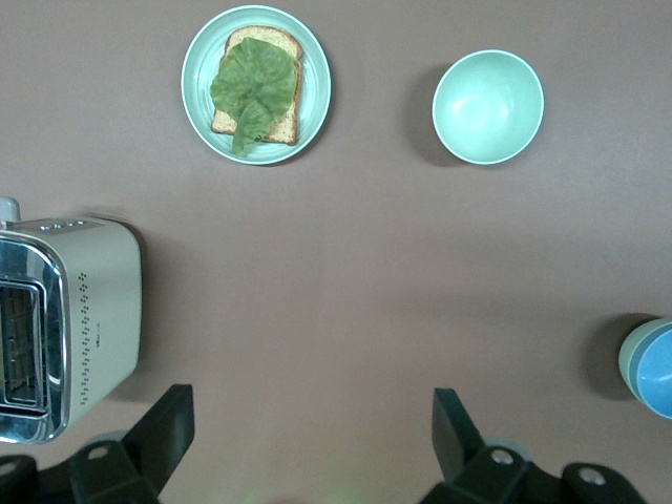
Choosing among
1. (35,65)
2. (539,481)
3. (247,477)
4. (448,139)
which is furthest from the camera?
(247,477)

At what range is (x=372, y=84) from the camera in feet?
1.803

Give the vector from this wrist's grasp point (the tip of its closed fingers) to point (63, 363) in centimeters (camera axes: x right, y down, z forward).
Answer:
(-29.8, 5.8, 28.6)

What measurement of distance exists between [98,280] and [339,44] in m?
0.432

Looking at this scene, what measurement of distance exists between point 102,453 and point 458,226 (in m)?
0.536

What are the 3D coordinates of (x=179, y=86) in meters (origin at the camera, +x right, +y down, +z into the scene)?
(-0.222, -0.236, 0.561)

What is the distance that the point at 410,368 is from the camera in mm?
621

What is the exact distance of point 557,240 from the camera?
1.891 feet

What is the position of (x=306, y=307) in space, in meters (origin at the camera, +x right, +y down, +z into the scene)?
(-0.050, 0.076, 0.611)

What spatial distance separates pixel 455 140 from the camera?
21.09 inches

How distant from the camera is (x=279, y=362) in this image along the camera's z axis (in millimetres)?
629

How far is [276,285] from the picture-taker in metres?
0.607

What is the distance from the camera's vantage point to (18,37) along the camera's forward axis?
0.558 m

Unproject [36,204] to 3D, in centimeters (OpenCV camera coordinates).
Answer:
(-45.1, -7.8, 60.0)

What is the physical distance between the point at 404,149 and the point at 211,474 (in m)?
0.604

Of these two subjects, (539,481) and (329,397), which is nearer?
(539,481)

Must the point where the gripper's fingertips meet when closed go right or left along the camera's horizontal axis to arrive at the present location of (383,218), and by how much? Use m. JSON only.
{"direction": "right", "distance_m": 0.074}

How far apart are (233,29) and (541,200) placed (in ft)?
1.567

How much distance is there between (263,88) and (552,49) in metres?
0.384

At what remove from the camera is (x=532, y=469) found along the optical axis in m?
0.105

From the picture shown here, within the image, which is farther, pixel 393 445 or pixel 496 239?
pixel 393 445

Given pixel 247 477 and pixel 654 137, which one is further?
pixel 247 477

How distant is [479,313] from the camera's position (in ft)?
1.970

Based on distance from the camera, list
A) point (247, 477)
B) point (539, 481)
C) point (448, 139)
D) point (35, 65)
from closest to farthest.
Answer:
point (539, 481) < point (448, 139) < point (35, 65) < point (247, 477)

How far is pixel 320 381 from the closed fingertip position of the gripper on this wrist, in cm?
48.6

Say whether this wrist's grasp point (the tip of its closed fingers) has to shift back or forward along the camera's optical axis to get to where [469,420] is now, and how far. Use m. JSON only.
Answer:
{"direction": "back", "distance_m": 0.038}

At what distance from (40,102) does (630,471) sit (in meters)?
1.046
